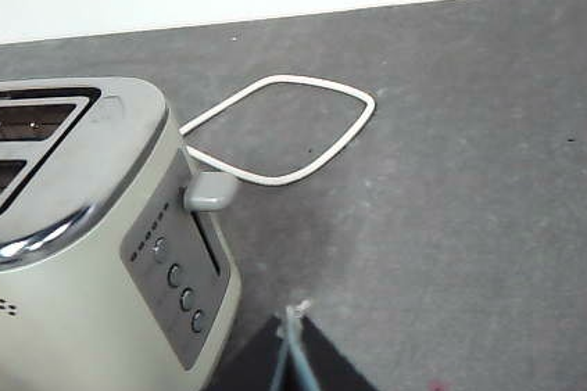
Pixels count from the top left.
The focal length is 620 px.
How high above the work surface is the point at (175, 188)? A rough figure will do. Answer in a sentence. Its height is 140 mm.
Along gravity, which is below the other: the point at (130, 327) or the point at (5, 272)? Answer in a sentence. The point at (130, 327) is lower.
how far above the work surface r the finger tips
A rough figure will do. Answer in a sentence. The tips are 242 mm up.
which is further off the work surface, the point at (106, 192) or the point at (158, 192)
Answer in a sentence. The point at (106, 192) is higher.
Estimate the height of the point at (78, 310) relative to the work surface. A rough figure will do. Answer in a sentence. Its height is 138 mm.
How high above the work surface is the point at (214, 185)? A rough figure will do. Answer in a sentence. It's 136 mm up.
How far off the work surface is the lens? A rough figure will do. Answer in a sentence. The camera is at 349 mm.
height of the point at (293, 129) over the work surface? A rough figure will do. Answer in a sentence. Its height is 0 mm.
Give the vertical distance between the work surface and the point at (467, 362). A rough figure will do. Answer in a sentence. Its height is 0 mm.
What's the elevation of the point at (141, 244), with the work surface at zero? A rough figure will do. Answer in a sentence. Its height is 142 mm.
